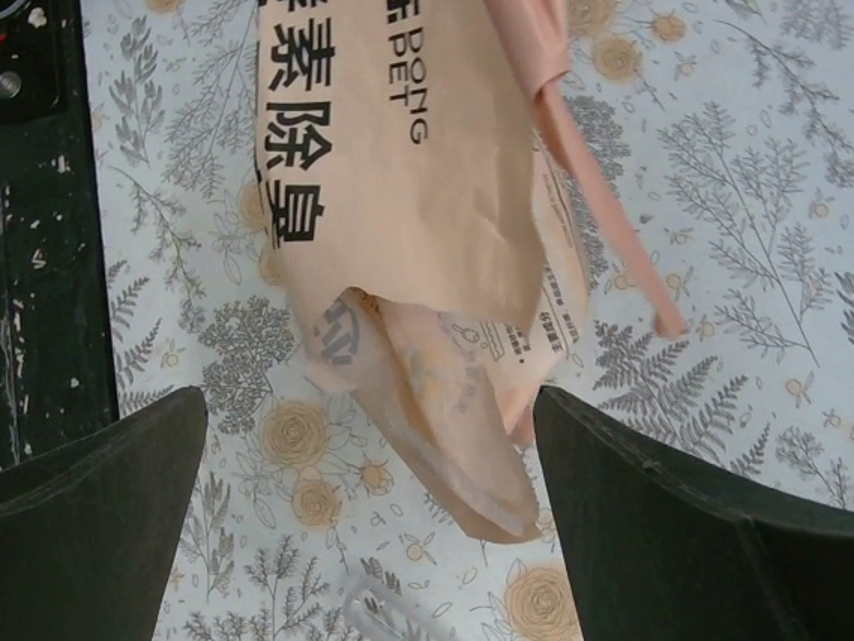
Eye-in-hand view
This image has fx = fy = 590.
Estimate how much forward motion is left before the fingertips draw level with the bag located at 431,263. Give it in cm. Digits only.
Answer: 4.3
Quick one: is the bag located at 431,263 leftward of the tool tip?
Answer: No
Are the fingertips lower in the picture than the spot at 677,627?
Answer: No
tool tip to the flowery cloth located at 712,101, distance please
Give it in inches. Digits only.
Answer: 13.3
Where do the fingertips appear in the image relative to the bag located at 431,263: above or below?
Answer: Below
